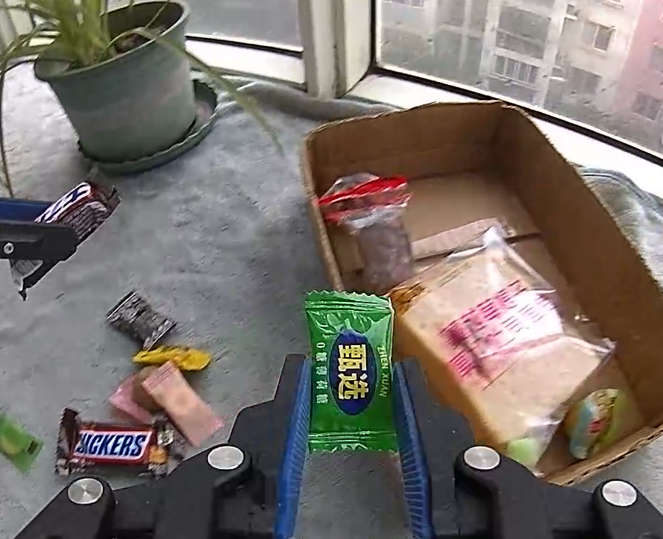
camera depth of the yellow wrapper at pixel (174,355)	26.0 cm.
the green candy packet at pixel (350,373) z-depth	12.4 cm.
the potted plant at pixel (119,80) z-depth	31.6 cm.
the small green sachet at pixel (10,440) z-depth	23.5 cm.
